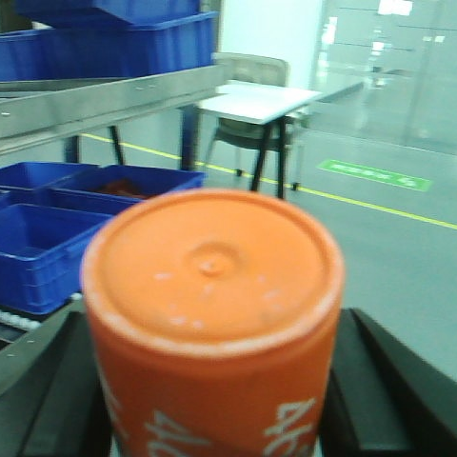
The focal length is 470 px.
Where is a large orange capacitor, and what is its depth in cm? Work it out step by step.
Position in the image: (213, 324)
Edge pixels: (89, 323), (337, 323)
Apparent size = 337 - 89 = 248 px
Actual size ≈ 4.2 cm
Depth = focal length * actual size / apparent size = 470 * 4.2 / 248 = 8.0 cm
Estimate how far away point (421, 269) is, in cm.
311.5
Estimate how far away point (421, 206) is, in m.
4.130
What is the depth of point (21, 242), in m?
1.364
